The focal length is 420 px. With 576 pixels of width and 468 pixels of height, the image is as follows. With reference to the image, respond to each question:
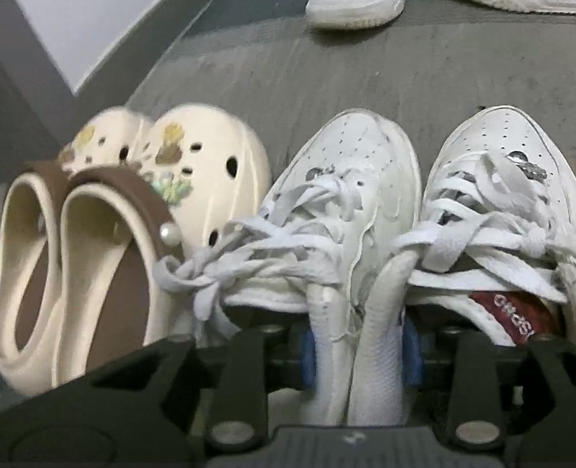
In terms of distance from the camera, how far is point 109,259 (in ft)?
0.920

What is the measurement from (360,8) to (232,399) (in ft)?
1.335

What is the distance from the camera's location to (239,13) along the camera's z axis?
560 millimetres

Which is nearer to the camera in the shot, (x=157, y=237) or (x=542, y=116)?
(x=157, y=237)

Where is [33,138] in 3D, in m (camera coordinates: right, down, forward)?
(-0.294, -0.102, 0.406)

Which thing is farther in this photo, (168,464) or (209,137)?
(209,137)

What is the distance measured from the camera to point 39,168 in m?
0.264

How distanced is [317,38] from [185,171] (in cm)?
26.7

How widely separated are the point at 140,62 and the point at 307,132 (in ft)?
1.048

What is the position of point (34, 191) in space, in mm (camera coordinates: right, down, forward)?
(-195, -29, 279)

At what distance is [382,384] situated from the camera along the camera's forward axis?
0.108m

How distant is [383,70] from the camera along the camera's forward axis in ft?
1.199

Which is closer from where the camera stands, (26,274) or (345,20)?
(26,274)

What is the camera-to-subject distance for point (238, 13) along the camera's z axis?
0.564 meters

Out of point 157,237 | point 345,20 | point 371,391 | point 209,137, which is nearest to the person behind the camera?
point 371,391

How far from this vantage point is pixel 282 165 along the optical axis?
32.9 cm

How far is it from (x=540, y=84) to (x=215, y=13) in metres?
0.498

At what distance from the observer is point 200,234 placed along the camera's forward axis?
0.248 m

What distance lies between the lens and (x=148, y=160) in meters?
0.267

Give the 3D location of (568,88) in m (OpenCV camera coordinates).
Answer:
(0.235, -0.124, 0.284)

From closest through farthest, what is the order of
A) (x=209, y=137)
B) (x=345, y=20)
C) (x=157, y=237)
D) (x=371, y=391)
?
(x=371, y=391), (x=157, y=237), (x=209, y=137), (x=345, y=20)

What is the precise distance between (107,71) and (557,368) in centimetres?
54.5

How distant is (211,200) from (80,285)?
11.1 centimetres
